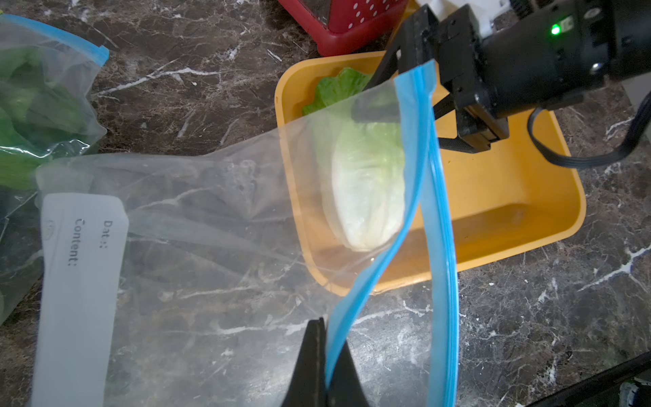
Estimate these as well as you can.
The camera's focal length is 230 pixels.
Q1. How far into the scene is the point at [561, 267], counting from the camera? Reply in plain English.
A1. Relative to the camera, the point at [561, 267] sits at a depth of 0.336 m.

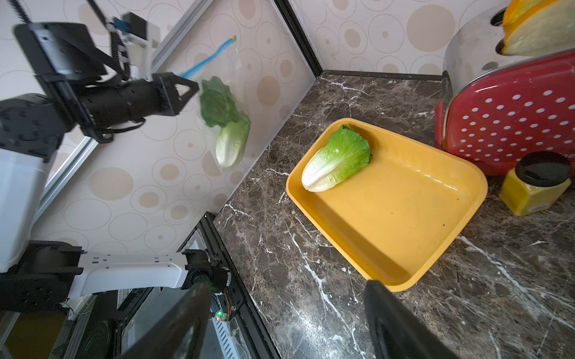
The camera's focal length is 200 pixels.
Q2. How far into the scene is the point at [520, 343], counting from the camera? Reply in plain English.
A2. Relative to the camera, the point at [520, 343] sits at a depth of 0.265 m.

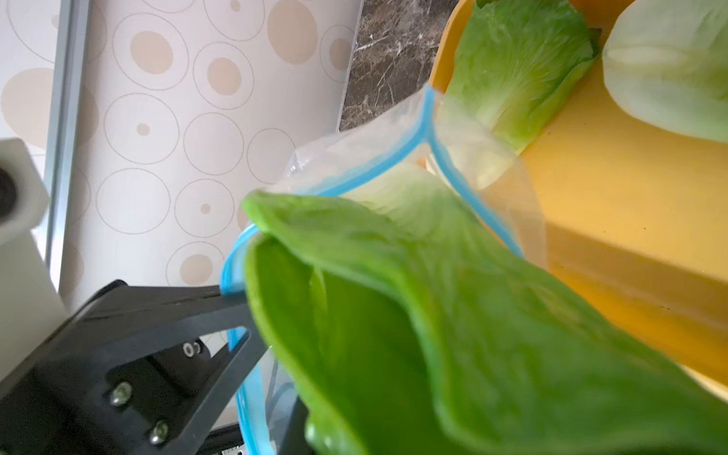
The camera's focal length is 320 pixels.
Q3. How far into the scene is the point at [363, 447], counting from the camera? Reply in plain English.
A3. Relative to the camera, the point at [363, 447] sits at a depth of 0.064 m.

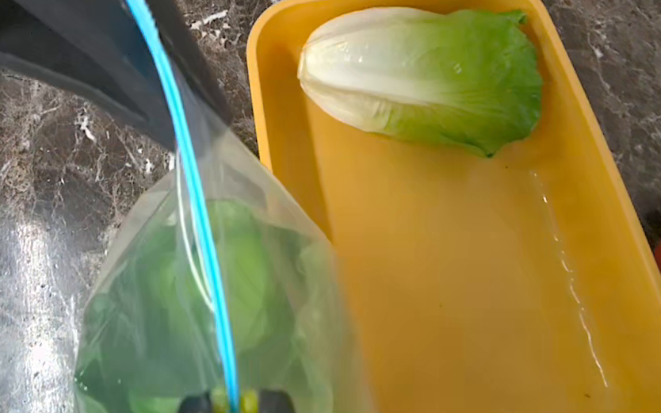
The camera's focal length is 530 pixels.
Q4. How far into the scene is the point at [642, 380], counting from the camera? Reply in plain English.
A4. Relative to the camera, the point at [642, 380] sits at a depth of 0.428 m.

